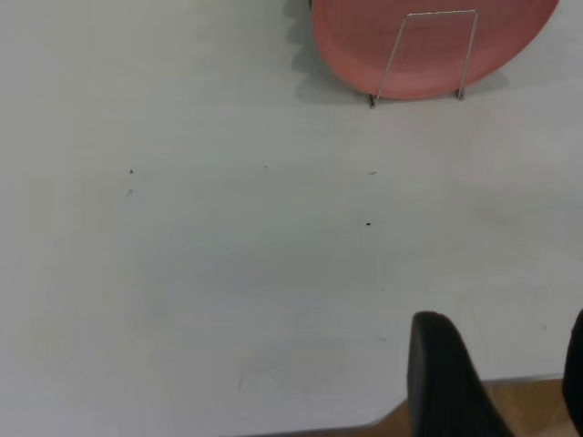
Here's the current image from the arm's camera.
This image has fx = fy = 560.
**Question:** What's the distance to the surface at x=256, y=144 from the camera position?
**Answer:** About 45.3 centimeters.

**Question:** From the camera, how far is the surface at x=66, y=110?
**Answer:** It's roughly 48.0 centimeters from the lens.

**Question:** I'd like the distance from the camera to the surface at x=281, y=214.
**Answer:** Its depth is about 41.7 centimeters.

